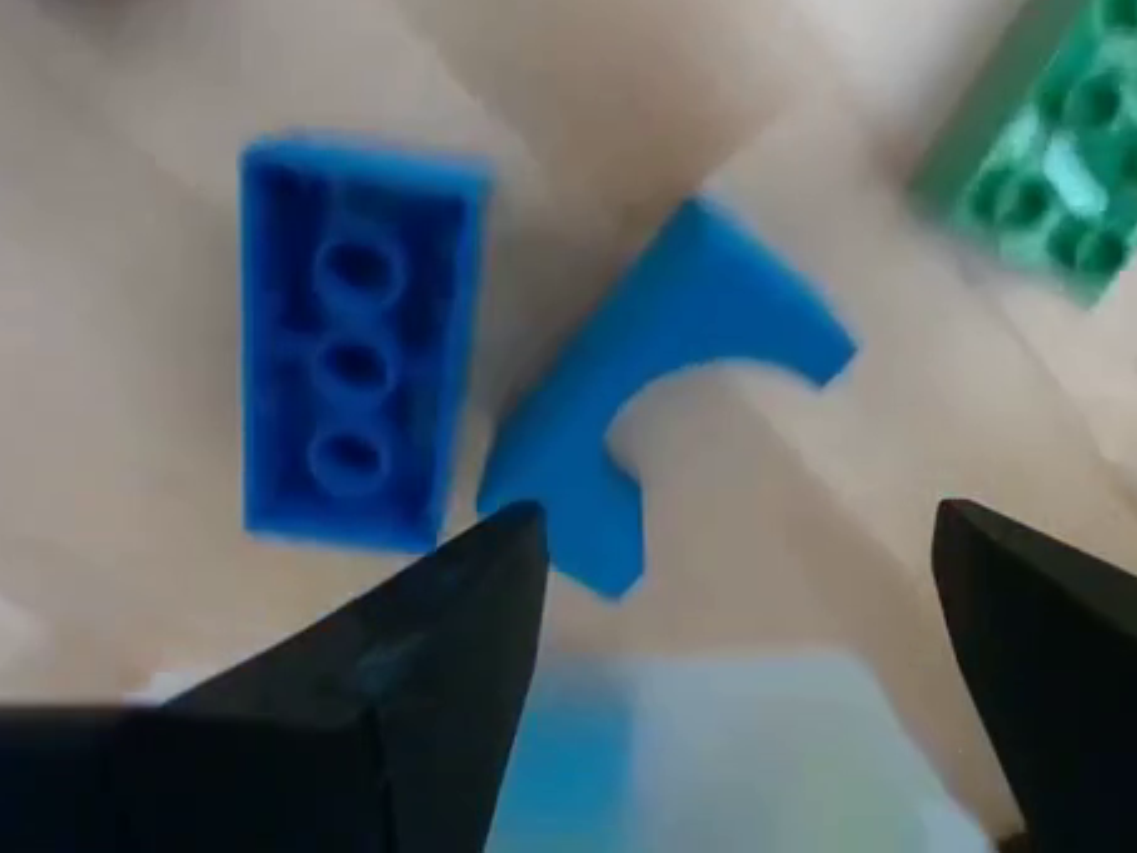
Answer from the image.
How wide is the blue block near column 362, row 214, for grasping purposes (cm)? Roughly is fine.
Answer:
3cm
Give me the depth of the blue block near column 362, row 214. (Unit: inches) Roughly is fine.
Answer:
5in
